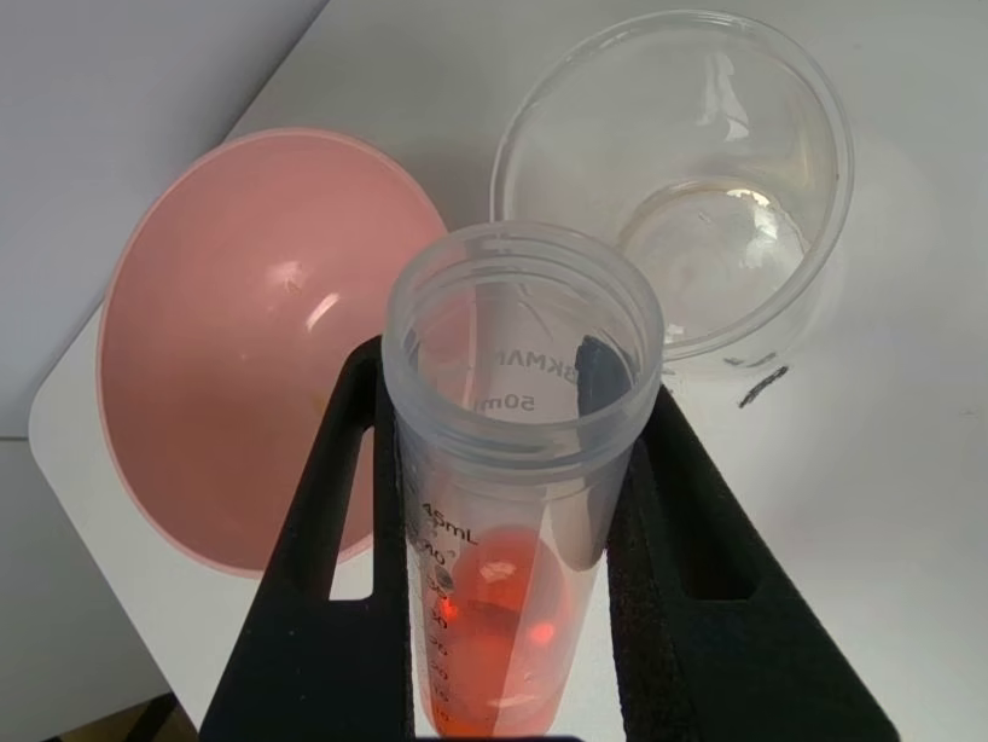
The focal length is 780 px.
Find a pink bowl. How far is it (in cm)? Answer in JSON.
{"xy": [273, 244], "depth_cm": 30.9}
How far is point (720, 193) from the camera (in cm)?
27.5
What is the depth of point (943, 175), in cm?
24.7
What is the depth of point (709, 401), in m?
0.274
